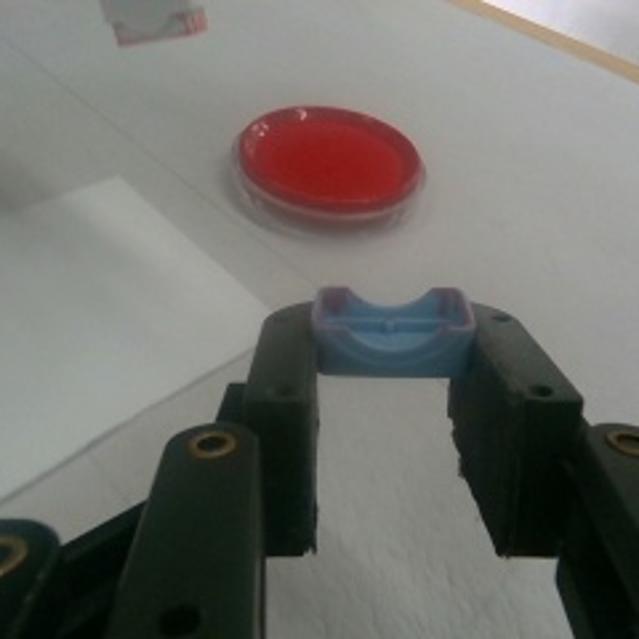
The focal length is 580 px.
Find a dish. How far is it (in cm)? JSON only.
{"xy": [331, 161], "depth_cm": 23.7}
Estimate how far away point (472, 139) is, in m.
0.291
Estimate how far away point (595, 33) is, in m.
1.498
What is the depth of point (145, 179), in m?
0.234
